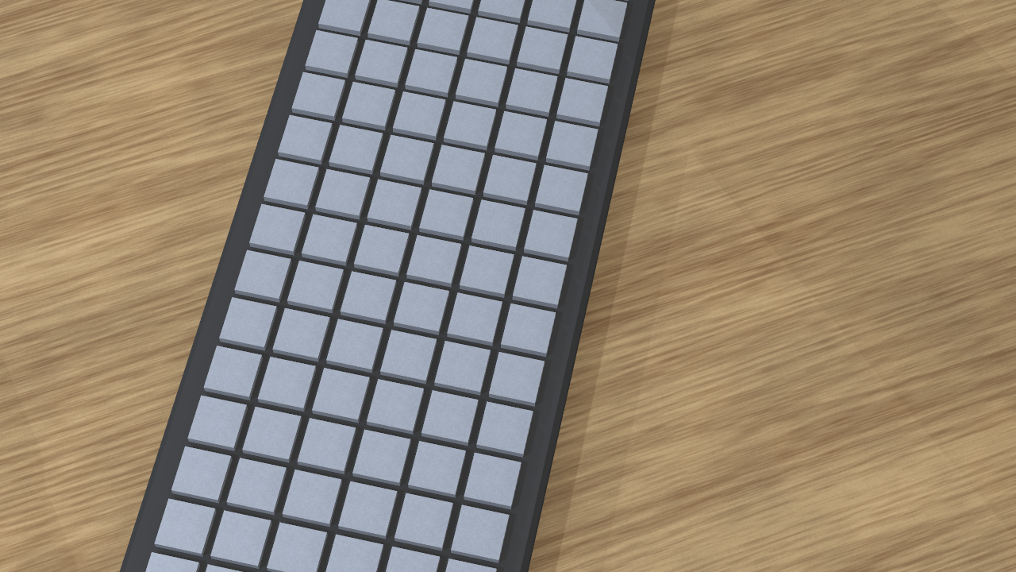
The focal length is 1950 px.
### What's the z-distance of point (640,510) from the camera (centimetres)? Leave out the unit.
66.3

### What's the z-distance of point (30,442) from the camera (centimetres)? Leave out the unit.
67.1

### What's the z-distance of point (480,392) from the camera (centimetres)? Leave out the unit.
66.5

### What's the z-distance of point (694,516) from the camera (centimetres)? Leave out the unit.
66.2

### What's the z-distance of point (382,117) from the camera (centimetres)? Leave out the unit.
71.2

### What's the z-distance of point (292,106) from the camera (centimetres)? Leave out the unit.
71.3

